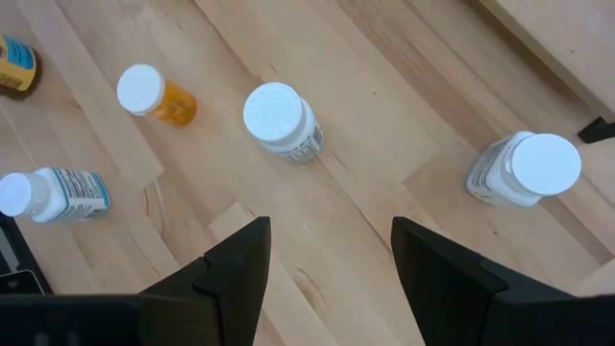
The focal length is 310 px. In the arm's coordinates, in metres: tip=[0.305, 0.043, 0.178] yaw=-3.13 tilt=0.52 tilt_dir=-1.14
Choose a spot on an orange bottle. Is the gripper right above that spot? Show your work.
Orange bottle: at (150, 96)
Going straight down, the gripper lands at: (363, 216)
Error right in the picture ≈ -0.180 m
Error up in the picture ≈ 0.107 m
Picture right, in the arm's axes = (cos(yaw), sin(yaw)) = (cos(-3.13), sin(-3.13)) = (-1.000, -0.012)
Picture up, in the arm's axes = (-sin(yaw), cos(yaw)) = (0.012, -1.000)
Move = error right × picture right + error up × picture up = -0.180 × (-1.000, -0.012) + 0.107 × (0.012, -1.000) = (0.181, -0.105) m
New position = tip + move = (0.305, 0.043) + (0.181, -0.105) = (0.486, -0.062) m
Length of the move = √(0.181² + (-0.105)²) = 0.209 m
Lined up (within 0.02 m)? 0.209 ≥ 0.02, so no
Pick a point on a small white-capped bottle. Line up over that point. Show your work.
Small white-capped bottle: at (52, 195)
Going straight down, the gripper lands at: (363, 216)
Error right in the picture ≈ -0.282 m
Error up in the picture ≈ 0.020 m
Picture right, in the arm's axes = (cos(yaw), sin(yaw)) = (cos(-3.13), sin(-3.13)) = (-1.000, -0.012)
Picture up, in the arm's axes = (-sin(yaw), cos(yaw)) = (0.012, -1.000)
Move = error right × picture right + error up × picture up = -0.282 × (-1.000, -0.012) + 0.020 × (0.012, -1.000) = (0.282, -0.017) m
New position = tip + move = (0.305, 0.043) + (0.282, -0.017) = (0.587, 0.026) m
Length of the move = √(0.282² + (-0.017)²) = 0.283 m
Lined up before moving (within 0.02 m)? 0.283 ≥ 0.02, so no
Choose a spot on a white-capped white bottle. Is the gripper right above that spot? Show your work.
White-capped white bottle: at (281, 121)
Going straight down, the gripper lands at: (363, 216)
Error right in the picture ≈ -0.050 m
Error up in the picture ≈ 0.069 m
Picture right, in the arm's axes = (cos(yaw), sin(yaw)) = (cos(-3.13), sin(-3.13)) = (-1.000, -0.012)
Picture up, in the arm's axes = (-sin(yaw), cos(yaw)) = (0.012, -1.000)
Move = error right × picture right + error up × picture up = -0.050 × (-1.000, -0.012) + 0.069 × (0.012, -1.000) = (0.051, -0.068) m
New position = tip + move = (0.305, 0.043) + (0.051, -0.068) = (0.356, -0.025) m
Length of the move = √(0.051² + (-0.068)²) = 0.085 m
Lined up (within 0.02 m)? 0.085 ≥ 0.02, so no
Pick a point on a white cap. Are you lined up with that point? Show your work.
White cap: at (141, 80)
Going straight down, the gripper lands at: (363, 216)
Error right in the picture ≈ -0.189 m
Error up in the picture ≈ 0.122 m
Picture right, in the arm's axes = (cos(yaw), sin(yaw)) = (cos(-3.13), sin(-3.13)) = (-1.000, -0.012)
Picture up, in the arm's axes = (-sin(yaw), cos(yaw)) = (0.012, -1.000)
Move = error right × picture right + error up × picture up = -0.189 × (-1.000, -0.012) + 0.122 × (0.012, -1.000) = (0.190, -0.120) m
New position = tip + move = (0.305, 0.043) + (0.190, -0.120) = (0.495, -0.077) m
Length of the move = √(0.190² + (-0.120)²) = 0.225 m
Lined up (within 0.02 m)? 0.225 ≥ 0.02, so no
